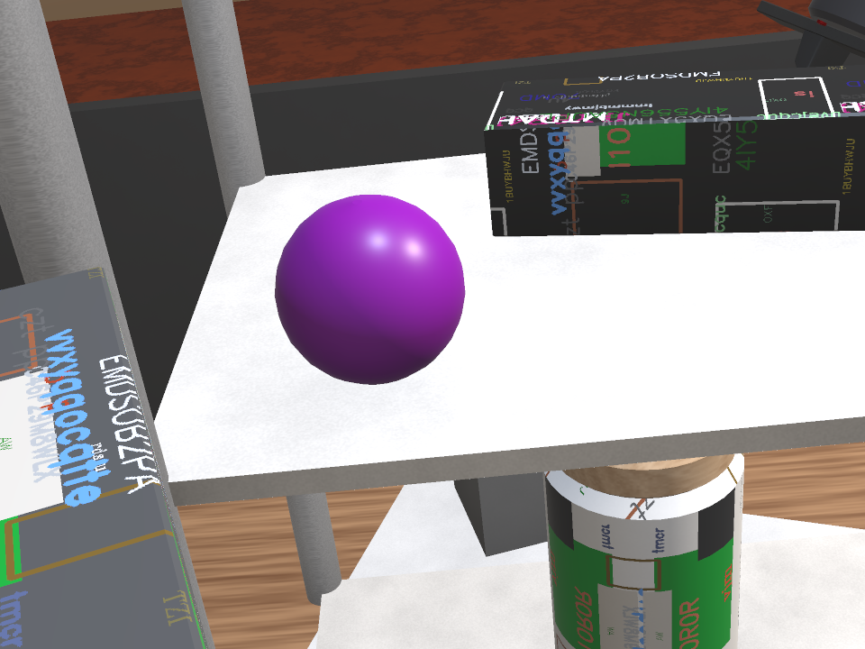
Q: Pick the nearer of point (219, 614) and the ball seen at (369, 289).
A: ball seen at (369, 289)
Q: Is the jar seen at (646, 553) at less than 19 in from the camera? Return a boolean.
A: True
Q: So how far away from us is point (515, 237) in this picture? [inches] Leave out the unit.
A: 13.7
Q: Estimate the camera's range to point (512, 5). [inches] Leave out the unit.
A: 160.7
